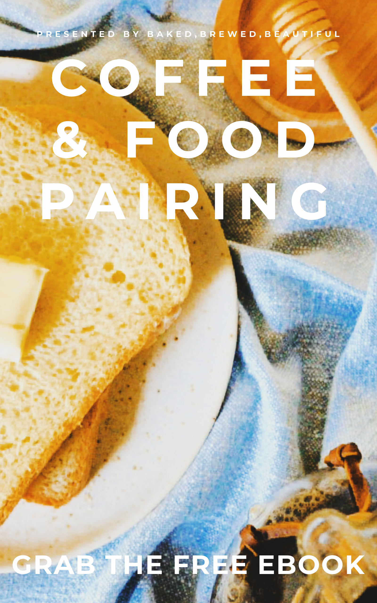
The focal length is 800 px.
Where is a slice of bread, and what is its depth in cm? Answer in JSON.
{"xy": [76, 452], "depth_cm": 33.5}
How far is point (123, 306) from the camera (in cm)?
32.9
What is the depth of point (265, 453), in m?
0.352
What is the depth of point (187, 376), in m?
0.342
